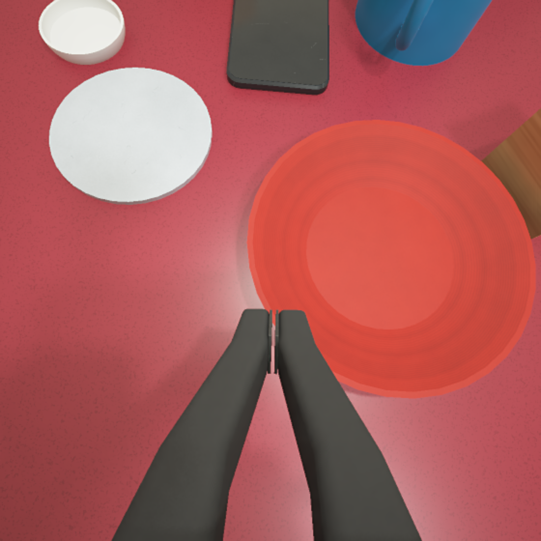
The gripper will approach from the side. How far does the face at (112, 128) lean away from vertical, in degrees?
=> Around 90°
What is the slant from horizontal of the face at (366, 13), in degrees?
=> Around 89°
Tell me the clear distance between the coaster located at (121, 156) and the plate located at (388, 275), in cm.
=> Around 4.8 centimeters
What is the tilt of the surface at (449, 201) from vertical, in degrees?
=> Around 61°
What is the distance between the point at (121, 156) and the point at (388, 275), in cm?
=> Around 17.9 centimeters
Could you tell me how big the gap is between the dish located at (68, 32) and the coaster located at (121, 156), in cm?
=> Around 1.2 centimeters
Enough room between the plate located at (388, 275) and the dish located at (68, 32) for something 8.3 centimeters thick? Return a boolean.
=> True
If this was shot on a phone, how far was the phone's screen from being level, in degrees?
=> Around 16°
